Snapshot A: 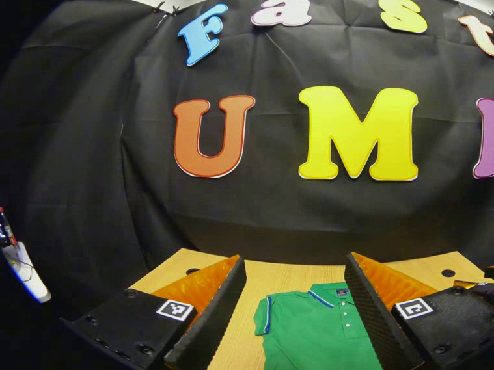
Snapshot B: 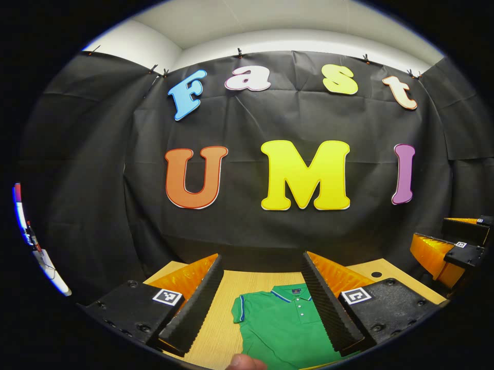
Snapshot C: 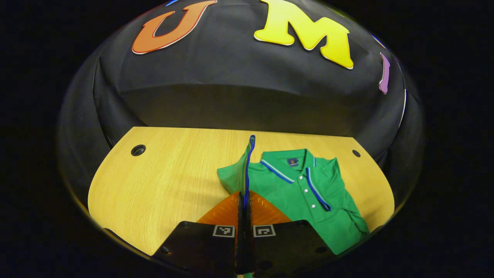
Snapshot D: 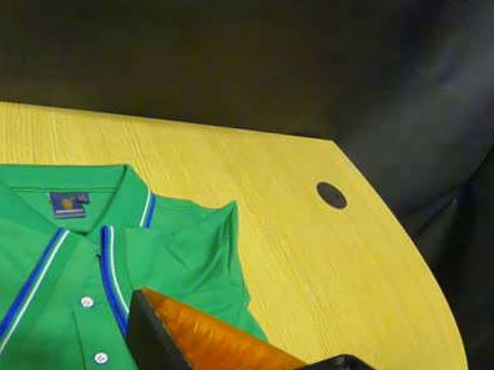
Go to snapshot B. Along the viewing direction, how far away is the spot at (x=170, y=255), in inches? ~25.8 in
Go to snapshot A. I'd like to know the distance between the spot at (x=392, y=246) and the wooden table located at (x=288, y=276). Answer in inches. ~13.0 in
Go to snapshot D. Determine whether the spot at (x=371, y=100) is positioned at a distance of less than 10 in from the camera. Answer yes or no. no
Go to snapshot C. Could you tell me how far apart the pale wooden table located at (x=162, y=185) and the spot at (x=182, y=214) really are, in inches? ~3.3 in
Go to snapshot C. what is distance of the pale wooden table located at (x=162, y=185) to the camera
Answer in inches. ~7.8 in
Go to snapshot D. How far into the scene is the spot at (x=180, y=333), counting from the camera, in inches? ~4.9 in
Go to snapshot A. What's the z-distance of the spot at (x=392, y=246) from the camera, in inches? ~19.1 in
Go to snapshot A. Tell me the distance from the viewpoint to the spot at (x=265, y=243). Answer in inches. ~23.9 in
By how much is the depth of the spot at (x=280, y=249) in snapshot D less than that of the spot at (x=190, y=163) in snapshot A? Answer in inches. 10.7 in
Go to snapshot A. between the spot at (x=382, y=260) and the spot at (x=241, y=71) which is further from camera the spot at (x=241, y=71)
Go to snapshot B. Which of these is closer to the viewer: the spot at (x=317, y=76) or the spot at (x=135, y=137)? the spot at (x=317, y=76)
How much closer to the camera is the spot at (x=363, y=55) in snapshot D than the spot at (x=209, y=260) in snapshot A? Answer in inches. 5.5 in
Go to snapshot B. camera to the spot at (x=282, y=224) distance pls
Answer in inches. ~22.4 in
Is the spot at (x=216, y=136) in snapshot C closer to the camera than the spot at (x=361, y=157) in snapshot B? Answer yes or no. yes
